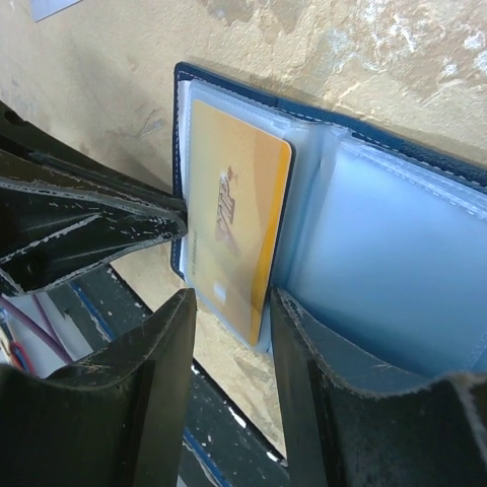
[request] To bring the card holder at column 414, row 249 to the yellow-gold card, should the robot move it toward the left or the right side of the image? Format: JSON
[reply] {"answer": "left"}
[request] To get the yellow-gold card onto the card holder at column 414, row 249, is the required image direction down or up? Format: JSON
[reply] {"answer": "down"}
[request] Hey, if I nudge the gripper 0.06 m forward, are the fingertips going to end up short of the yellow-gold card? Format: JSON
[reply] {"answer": false}
